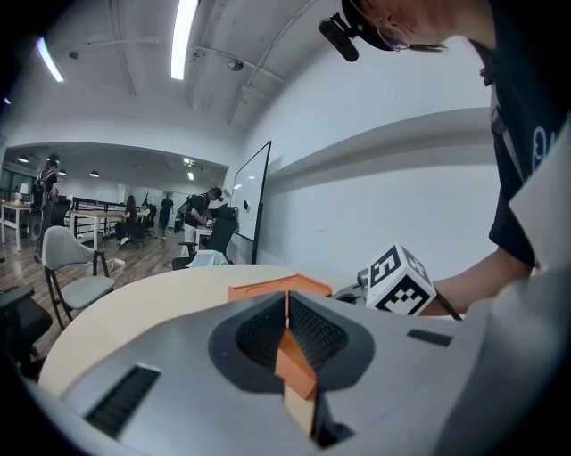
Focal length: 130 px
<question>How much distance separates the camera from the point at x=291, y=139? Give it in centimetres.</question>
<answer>104.1 cm.</answer>
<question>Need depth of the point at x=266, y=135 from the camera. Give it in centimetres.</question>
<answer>155.8 cm.</answer>
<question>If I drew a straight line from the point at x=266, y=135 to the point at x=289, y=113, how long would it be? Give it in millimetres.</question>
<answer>515 mm.</answer>
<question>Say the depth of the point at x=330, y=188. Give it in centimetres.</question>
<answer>85.5 cm.</answer>
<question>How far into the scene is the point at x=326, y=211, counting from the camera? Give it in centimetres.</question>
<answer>86.8 cm.</answer>
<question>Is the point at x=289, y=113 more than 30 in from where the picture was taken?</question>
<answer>Yes.</answer>
